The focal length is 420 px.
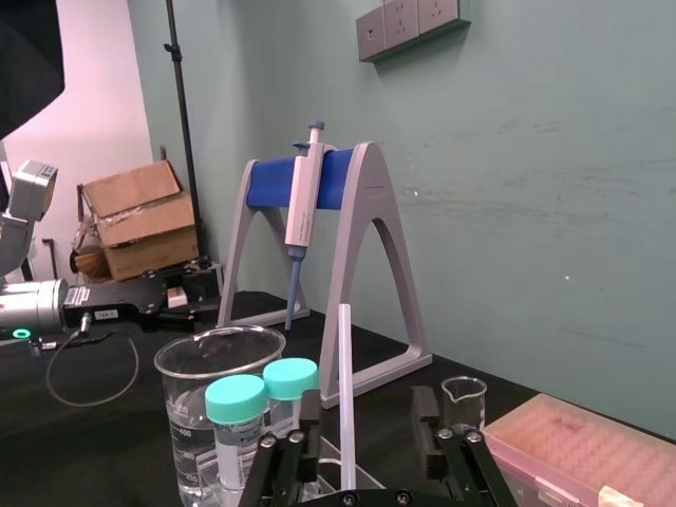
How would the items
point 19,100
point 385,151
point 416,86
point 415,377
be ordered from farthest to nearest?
point 19,100
point 385,151
point 416,86
point 415,377

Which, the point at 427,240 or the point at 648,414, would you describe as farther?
the point at 427,240

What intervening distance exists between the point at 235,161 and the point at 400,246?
1215 millimetres

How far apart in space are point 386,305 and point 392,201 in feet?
1.877

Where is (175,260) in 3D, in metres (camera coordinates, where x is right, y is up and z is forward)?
(-0.736, -0.001, 1.836)

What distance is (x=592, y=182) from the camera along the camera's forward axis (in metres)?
0.603

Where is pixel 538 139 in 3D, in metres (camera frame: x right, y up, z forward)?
(0.309, 0.190, 0.653)

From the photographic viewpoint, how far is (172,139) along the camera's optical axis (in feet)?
6.981

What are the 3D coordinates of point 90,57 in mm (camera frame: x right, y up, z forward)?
(-1362, 1097, 2228)

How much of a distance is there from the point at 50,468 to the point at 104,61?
2522mm

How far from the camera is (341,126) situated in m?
1.023

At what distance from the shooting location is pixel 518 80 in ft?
2.172

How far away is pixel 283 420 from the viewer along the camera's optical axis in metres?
0.248

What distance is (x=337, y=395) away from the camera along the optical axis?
0.439 m

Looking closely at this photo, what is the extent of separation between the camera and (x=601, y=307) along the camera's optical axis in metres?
0.623

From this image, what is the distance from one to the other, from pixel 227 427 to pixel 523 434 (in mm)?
205

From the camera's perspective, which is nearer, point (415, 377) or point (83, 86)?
point (415, 377)

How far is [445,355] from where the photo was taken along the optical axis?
2.914 ft

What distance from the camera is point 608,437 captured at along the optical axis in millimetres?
283

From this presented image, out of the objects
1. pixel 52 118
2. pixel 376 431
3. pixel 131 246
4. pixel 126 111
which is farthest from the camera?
pixel 126 111

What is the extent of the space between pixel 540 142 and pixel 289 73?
0.760m

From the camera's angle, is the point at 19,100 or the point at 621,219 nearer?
the point at 621,219

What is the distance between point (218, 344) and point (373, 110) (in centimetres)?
72.7
